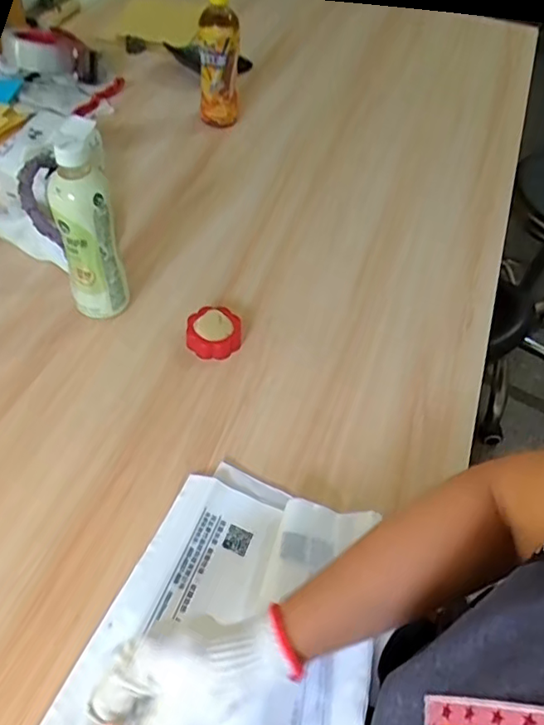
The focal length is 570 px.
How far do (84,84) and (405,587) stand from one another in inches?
38.05

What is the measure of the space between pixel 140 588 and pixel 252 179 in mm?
742

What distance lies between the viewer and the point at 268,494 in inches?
22.40

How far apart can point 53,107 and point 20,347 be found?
488 mm

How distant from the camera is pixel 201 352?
0.67 meters

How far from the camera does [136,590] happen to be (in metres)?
0.50

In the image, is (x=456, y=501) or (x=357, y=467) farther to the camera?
(x=357, y=467)

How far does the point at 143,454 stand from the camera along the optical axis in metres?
0.59

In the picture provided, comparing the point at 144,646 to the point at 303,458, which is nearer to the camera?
the point at 144,646

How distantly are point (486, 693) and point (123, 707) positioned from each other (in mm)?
246

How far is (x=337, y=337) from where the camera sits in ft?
2.35

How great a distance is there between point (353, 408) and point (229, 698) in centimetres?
34.3

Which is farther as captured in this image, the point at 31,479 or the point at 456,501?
the point at 31,479

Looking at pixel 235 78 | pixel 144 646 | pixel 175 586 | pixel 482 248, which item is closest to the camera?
pixel 144 646

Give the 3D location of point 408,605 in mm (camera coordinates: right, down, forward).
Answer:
(96, 170, 402)

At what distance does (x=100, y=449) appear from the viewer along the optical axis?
1.919 feet

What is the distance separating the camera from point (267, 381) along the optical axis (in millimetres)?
659

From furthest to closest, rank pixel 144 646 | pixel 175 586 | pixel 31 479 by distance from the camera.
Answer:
pixel 31 479, pixel 175 586, pixel 144 646

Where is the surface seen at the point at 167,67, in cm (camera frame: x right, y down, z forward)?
(-19.2, -54.4, 106.1)

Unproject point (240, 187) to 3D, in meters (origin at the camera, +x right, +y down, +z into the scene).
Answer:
(-0.057, -0.313, 1.026)

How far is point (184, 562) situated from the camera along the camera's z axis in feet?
1.70

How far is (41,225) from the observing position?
2.272ft

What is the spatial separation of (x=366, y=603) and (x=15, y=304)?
53.6 cm
